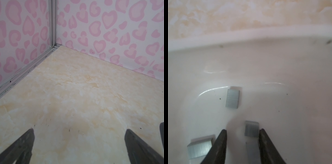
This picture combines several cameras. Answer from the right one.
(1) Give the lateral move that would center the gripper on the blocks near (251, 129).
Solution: right by 1.1 centimetres
